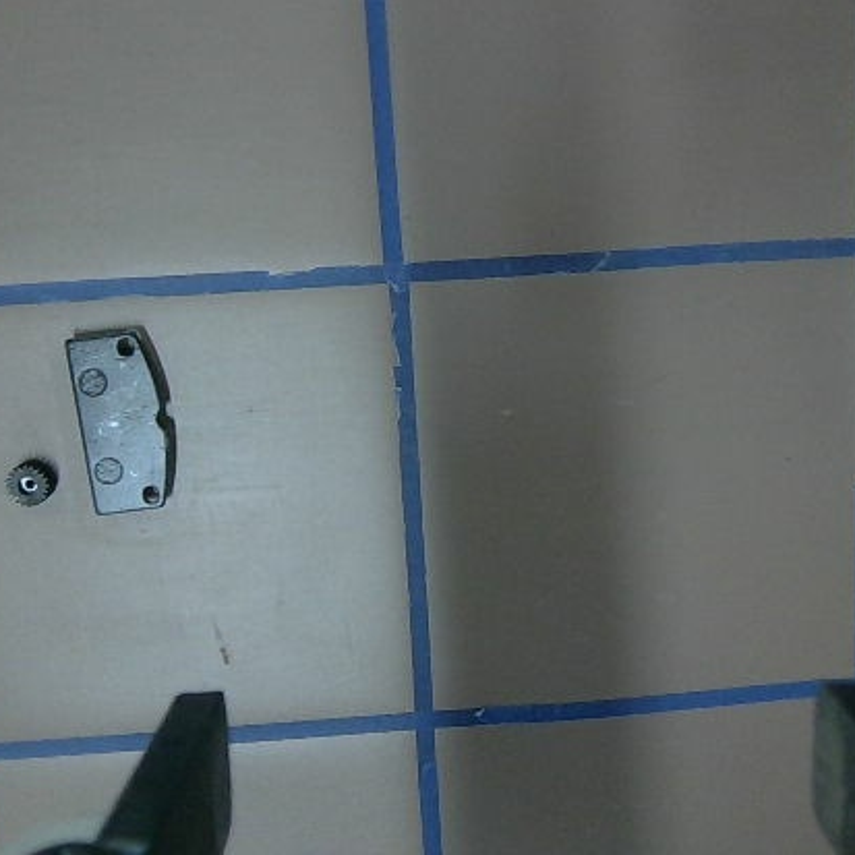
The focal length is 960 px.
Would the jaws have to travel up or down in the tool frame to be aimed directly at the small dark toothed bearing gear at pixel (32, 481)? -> Down.
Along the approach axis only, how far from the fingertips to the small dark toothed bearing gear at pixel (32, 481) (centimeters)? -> 31.3 cm.
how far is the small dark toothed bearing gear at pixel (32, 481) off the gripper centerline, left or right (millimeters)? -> Left 217 mm.
